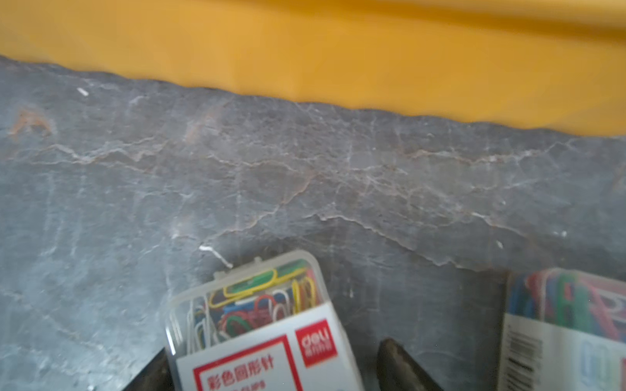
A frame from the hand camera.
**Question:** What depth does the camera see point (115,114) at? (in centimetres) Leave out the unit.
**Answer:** 10.6

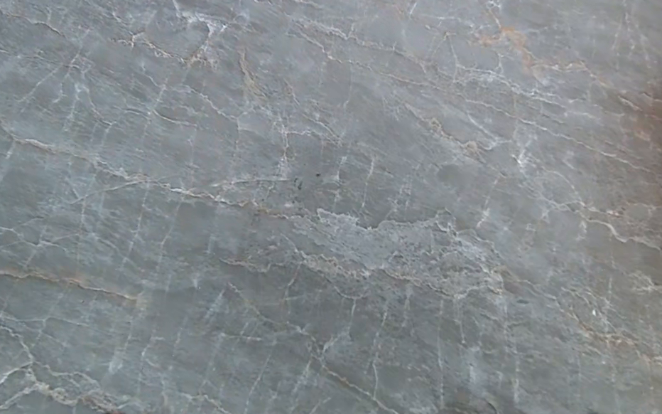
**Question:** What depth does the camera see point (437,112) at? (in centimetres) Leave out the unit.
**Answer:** 25.9

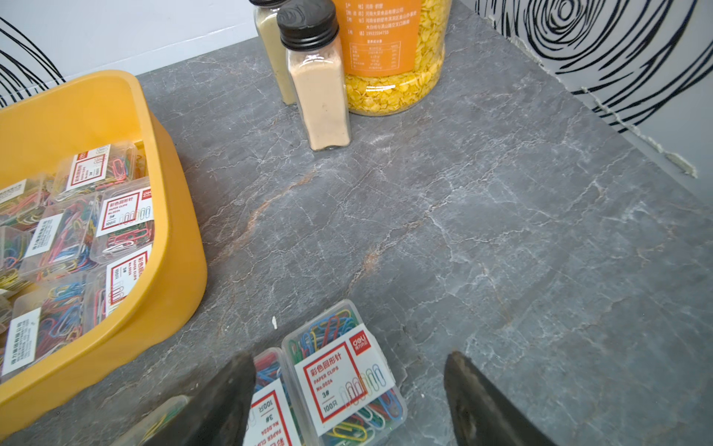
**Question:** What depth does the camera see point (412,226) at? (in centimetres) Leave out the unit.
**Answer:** 20.8

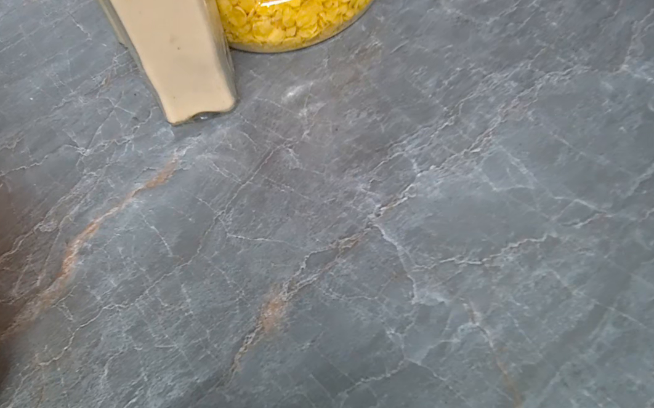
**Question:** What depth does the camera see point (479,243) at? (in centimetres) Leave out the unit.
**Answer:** 19.1

